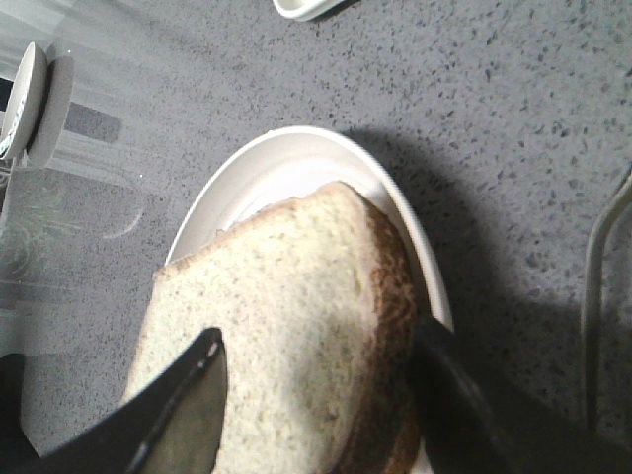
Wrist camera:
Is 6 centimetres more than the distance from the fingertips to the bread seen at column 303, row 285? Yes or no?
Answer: Yes
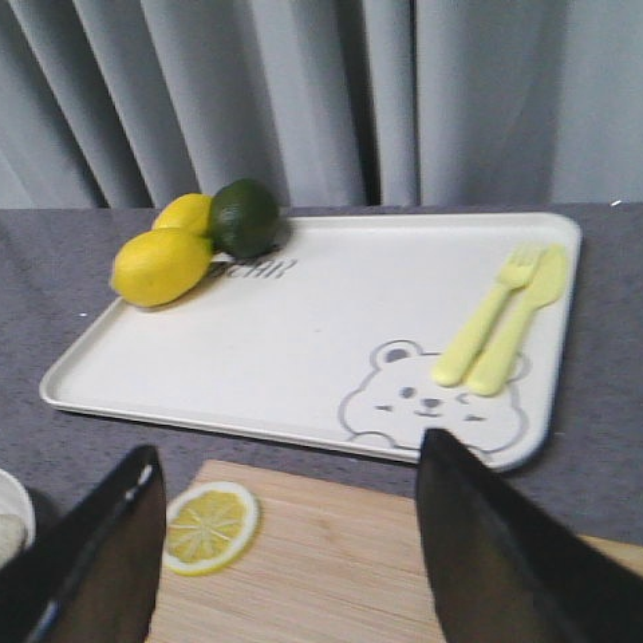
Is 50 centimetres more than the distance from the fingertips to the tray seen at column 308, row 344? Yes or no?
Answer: Yes
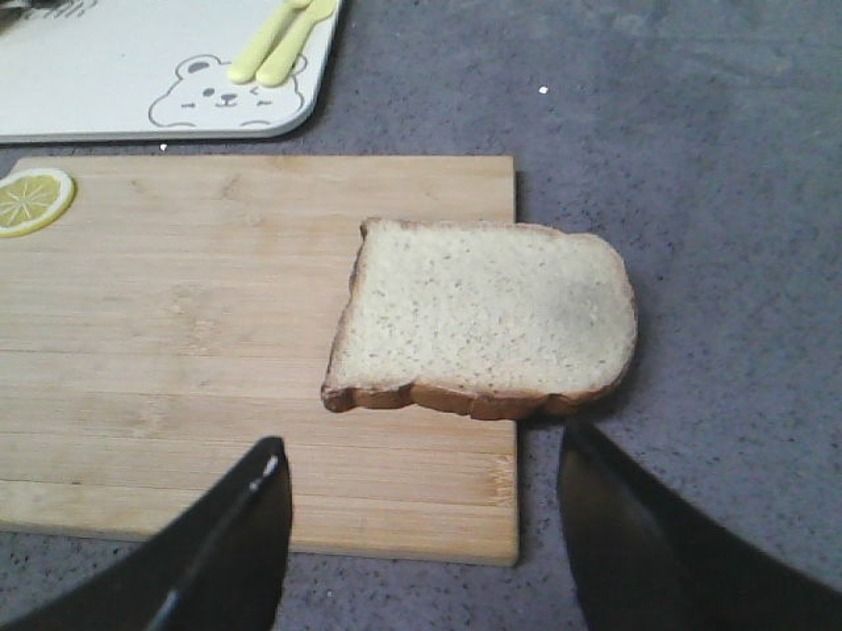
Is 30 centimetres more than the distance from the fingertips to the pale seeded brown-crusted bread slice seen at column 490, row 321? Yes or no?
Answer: Yes
